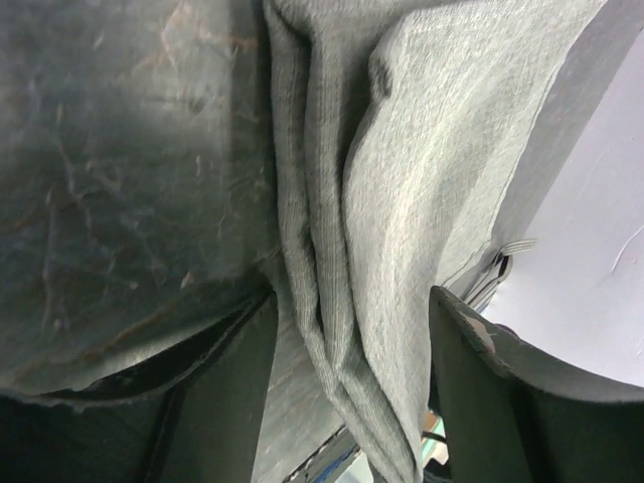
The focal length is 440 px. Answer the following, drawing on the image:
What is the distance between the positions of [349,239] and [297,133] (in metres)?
0.04

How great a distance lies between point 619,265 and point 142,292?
0.71 meters

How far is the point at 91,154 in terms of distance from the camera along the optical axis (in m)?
0.08

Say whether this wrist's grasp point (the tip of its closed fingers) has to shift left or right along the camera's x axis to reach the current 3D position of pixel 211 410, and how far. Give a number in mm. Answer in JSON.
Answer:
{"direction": "left", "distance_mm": 31}

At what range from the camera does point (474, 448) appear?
0.295ft

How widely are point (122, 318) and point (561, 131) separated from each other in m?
0.48

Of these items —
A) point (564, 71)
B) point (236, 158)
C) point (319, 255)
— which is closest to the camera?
point (236, 158)

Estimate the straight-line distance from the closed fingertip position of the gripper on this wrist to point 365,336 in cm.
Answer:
2.1

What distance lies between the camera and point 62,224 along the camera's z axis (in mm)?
83

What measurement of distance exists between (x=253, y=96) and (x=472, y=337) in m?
0.07

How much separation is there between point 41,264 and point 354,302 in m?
0.09

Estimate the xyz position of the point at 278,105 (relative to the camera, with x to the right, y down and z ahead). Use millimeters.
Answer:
(-10, -33, 107)

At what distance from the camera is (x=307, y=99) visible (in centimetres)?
10.7

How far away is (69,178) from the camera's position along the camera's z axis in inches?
3.13

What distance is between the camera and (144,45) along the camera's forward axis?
0.08 m

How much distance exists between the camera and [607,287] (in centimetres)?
63.6

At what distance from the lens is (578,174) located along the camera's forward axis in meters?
0.62

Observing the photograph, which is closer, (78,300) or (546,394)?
(546,394)

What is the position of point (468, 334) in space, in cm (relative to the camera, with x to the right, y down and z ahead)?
(3.4, 2.2, 9.8)

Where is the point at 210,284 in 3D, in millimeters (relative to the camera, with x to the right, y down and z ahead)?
(-31, 12, 125)

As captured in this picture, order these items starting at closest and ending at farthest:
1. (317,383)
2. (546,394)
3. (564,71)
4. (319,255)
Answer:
(546,394)
(319,255)
(317,383)
(564,71)

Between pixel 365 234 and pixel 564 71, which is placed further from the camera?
pixel 564 71

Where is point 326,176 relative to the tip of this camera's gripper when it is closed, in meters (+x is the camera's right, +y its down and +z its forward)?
(-0.008, -0.037, -0.030)

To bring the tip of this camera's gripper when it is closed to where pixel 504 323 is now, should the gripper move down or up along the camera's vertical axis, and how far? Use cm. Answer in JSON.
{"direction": "down", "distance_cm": 12.8}

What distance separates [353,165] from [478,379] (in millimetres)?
66

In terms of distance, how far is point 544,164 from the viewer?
18.59 inches

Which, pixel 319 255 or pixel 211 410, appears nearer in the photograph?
pixel 211 410
